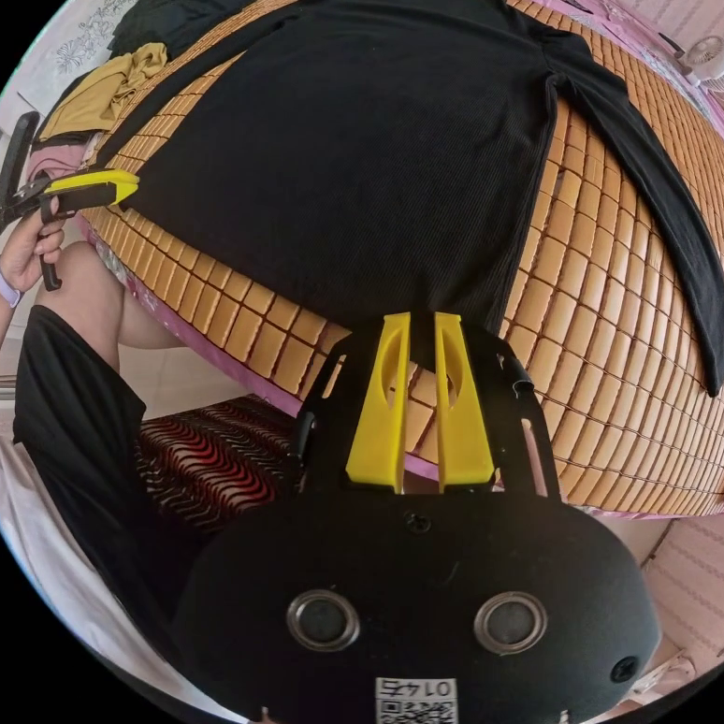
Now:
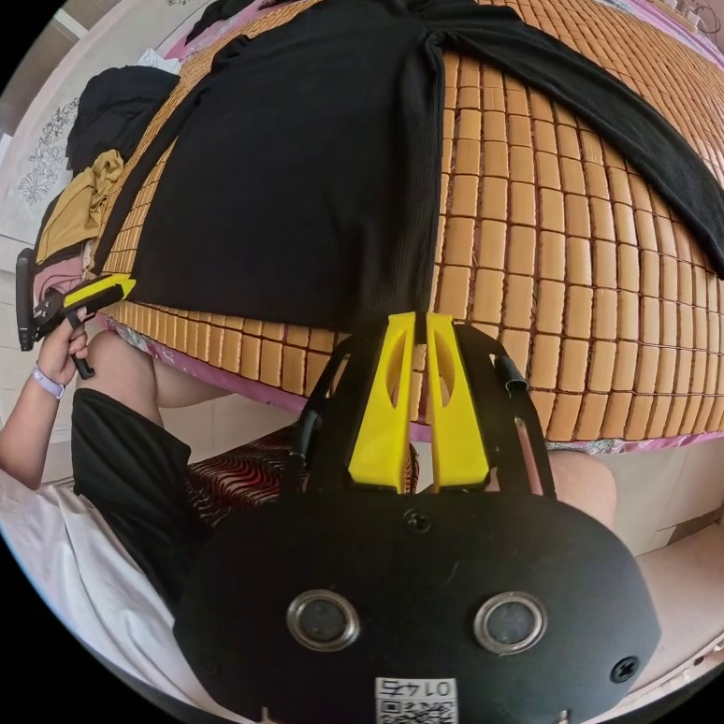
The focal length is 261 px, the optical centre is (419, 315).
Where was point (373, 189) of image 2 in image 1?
[467, 216]
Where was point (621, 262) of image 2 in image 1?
[648, 364]
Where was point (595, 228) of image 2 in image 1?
[637, 327]
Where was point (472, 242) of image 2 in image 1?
[545, 310]
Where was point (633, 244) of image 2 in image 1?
[659, 351]
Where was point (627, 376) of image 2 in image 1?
[619, 459]
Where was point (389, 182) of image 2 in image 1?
[485, 217]
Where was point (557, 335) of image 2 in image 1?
[584, 414]
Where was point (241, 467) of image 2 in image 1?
[197, 439]
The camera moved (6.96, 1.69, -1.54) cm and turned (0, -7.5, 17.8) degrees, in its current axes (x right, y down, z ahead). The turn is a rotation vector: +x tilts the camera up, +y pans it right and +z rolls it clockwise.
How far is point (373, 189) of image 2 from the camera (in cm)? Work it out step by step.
Match in image 1: (467, 216)
Lens distortion: too large to triangulate
Depth ≈ 18.7 cm
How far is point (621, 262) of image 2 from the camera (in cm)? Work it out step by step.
Match in image 1: (648, 364)
Lens distortion: too large to triangulate
Depth ≈ 16.3 cm
